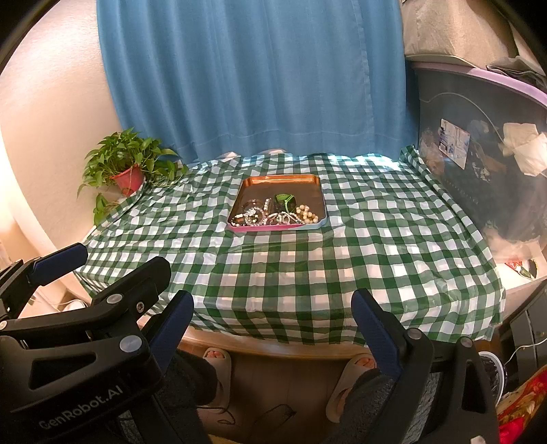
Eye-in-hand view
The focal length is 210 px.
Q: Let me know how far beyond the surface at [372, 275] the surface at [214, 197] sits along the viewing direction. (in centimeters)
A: around 27.3 cm
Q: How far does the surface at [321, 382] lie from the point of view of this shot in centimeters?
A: around 62.5 cm
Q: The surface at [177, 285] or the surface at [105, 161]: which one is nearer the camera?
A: the surface at [177, 285]
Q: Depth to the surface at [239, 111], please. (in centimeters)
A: around 70.7 cm
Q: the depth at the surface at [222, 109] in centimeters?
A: around 74.5 cm
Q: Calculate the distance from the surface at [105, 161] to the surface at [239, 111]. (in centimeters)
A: around 55.5 cm
